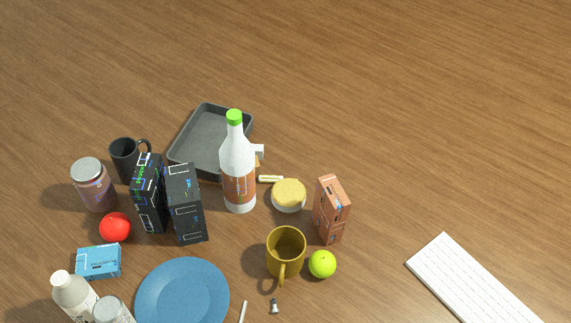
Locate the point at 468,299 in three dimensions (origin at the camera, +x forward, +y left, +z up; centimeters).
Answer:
(93.6, -38.8, -29.3)

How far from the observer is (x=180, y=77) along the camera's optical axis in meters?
1.35

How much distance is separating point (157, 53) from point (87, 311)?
2.791 ft

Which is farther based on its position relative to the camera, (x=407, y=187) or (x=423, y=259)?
(x=407, y=187)

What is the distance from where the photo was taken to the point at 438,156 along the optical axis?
119.6cm

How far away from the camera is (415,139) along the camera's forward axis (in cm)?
123.0

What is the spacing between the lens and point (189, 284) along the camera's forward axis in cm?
94.2

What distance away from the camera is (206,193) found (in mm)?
1092

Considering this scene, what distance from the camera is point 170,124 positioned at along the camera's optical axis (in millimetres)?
1227

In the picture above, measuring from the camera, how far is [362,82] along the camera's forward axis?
1368 mm

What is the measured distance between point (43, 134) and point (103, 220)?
38.9cm

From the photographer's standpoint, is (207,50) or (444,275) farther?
(207,50)

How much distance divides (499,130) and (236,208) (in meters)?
0.79

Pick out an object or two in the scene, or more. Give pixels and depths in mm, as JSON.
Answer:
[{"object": "tray", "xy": [205, 140], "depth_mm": 1193}, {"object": "box", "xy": [150, 193], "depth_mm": 884}, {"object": "mug", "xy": [285, 248], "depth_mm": 1003}]

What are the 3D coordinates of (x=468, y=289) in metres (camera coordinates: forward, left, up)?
(0.948, -0.393, -0.273)

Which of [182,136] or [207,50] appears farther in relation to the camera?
[207,50]

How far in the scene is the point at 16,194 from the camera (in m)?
1.07

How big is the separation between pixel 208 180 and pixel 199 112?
0.733 ft
